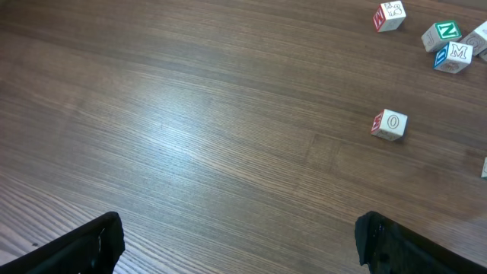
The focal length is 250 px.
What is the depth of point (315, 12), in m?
0.42
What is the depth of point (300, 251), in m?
0.32
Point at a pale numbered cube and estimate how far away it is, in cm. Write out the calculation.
Position in the image: (453, 55)
Opposite edges: (450, 72), (456, 43)
Size in the image = √((456 − 450)² + (72 − 43)²) = 30 px
Actual size ≈ 4.3 cm
Distance = focal length × actual size ÷ size in the image = 250 × 4.3 ÷ 30 = 35.8 cm
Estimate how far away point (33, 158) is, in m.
0.38
